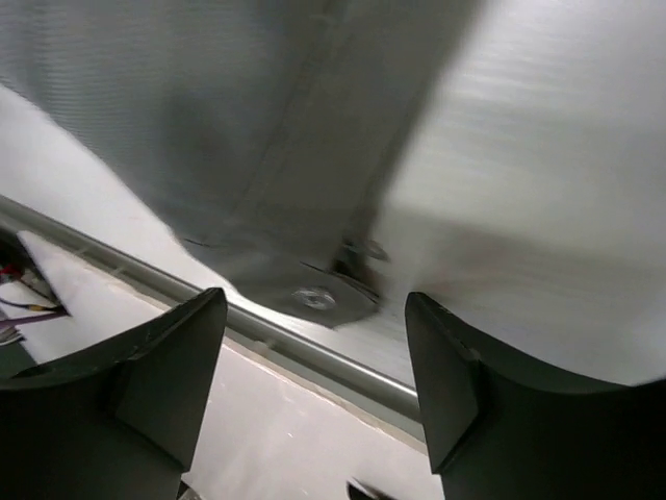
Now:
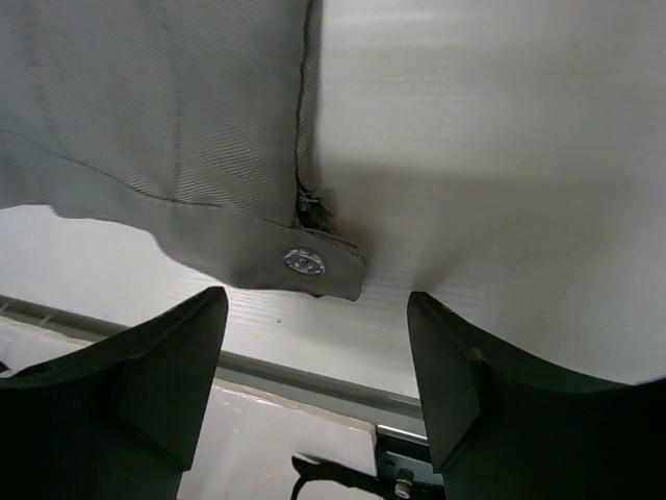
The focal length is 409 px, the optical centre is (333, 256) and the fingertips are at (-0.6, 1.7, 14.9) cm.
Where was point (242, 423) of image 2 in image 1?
[304, 430]
